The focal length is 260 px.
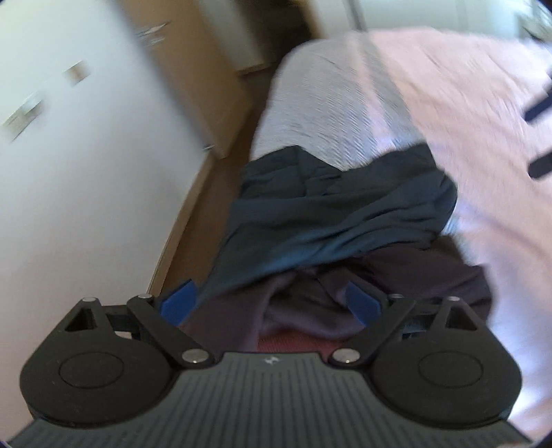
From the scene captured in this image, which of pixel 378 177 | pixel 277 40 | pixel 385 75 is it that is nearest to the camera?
pixel 378 177

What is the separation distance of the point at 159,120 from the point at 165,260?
62.9 centimetres

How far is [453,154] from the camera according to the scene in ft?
1.154

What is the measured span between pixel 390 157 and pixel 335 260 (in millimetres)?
198

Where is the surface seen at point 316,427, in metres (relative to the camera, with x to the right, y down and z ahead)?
(0.009, 0.040, 0.040)

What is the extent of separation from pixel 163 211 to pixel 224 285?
0.892m

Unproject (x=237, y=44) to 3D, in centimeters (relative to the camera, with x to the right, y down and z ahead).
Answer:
(-27.0, -139.9, 161.9)

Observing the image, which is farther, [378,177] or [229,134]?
[229,134]

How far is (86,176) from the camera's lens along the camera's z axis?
712 mm

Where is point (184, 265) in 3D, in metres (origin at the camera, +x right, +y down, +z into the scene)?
(-0.397, 0.172, 1.123)

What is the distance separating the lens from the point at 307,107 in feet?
1.683

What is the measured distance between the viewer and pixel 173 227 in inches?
44.67

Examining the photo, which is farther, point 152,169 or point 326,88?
point 152,169

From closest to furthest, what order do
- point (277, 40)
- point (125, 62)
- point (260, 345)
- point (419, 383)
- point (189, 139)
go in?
point (419, 383) < point (260, 345) < point (125, 62) < point (189, 139) < point (277, 40)

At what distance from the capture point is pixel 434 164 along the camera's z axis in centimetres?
33.0

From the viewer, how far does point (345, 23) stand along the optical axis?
1.241 meters

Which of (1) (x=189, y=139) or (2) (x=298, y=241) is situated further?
(1) (x=189, y=139)

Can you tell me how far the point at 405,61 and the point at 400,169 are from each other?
456 millimetres

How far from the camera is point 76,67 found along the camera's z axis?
58.2cm

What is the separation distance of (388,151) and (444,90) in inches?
11.19

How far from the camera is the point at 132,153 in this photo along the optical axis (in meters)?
0.905

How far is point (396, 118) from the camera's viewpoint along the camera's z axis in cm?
42.8

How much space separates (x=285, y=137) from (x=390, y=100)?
24.2 centimetres
